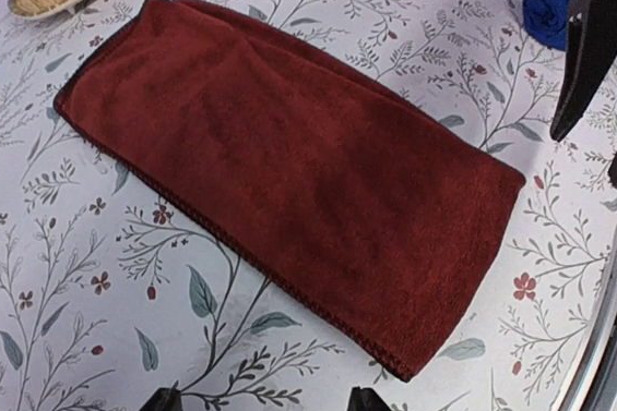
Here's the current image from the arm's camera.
<question>In which lateral direction, left or right, does the cloth at (358, 204) sit relative to the gripper?</question>
<answer>The cloth at (358, 204)? right.</answer>
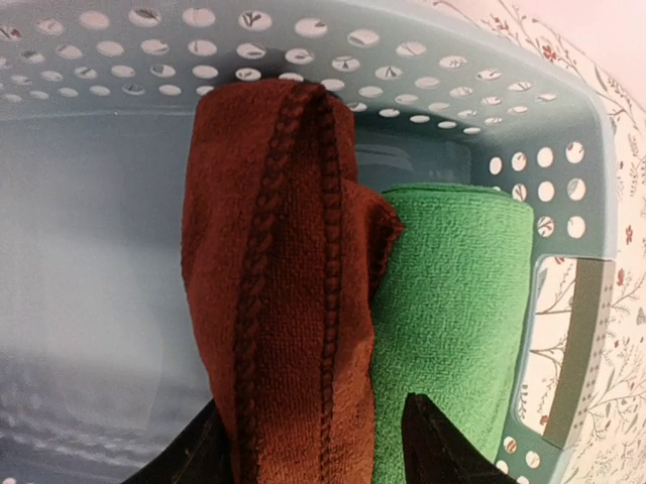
<question>In which lateral direction, left or right, does the green towel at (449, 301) sit relative to the gripper?</question>
<answer>The green towel? right.</answer>
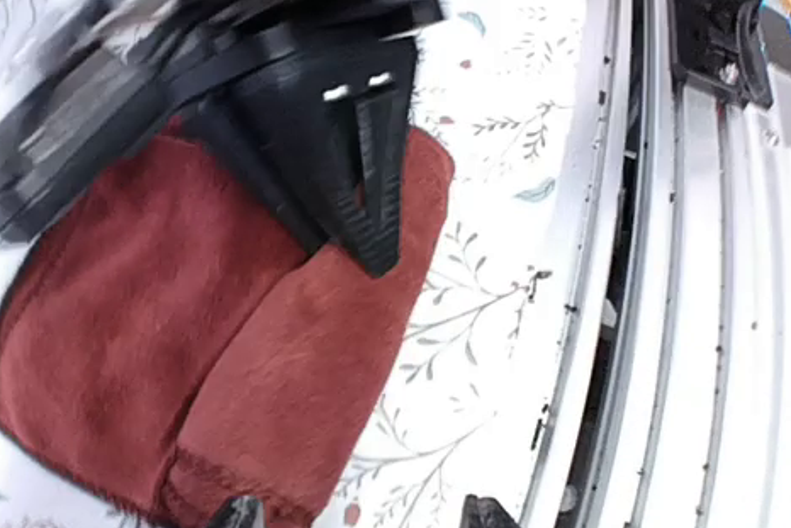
<question>In which lateral direction, left or right, does the towel at (182, 364) sit relative to the gripper?</question>
<answer>The towel at (182, 364)? left.</answer>
